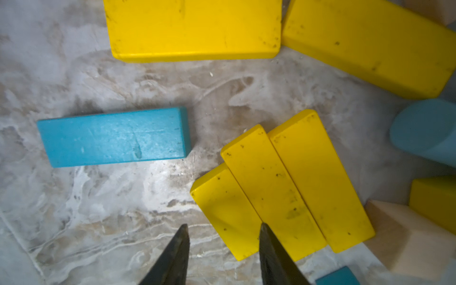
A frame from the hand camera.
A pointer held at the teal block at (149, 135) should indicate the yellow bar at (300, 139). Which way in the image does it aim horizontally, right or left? Right.
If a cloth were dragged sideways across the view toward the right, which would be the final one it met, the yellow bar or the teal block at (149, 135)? The yellow bar.
